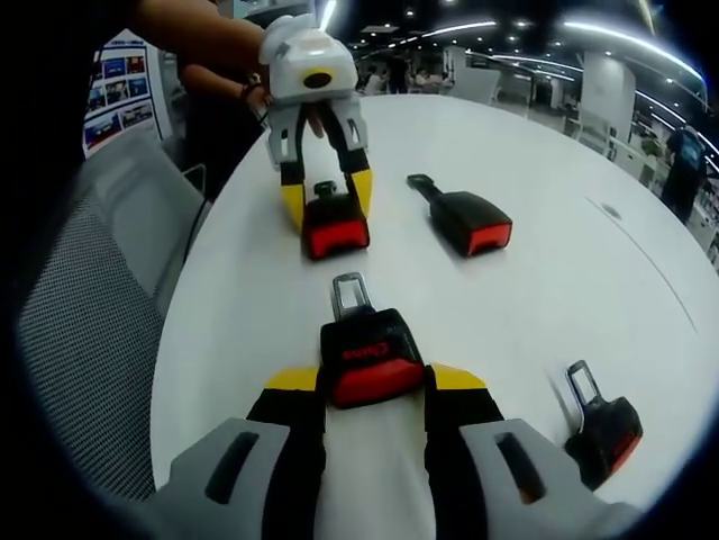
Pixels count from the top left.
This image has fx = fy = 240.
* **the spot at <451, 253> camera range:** 19.5 cm
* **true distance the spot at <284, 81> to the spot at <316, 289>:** 17.8 cm
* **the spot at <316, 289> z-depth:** 18.0 cm
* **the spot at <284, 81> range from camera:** 14.5 cm
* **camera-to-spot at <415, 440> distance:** 9.8 cm
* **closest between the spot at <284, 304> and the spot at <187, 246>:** The spot at <284, 304>
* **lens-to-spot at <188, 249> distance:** 25.9 cm
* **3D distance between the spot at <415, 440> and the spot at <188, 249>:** 33.5 cm
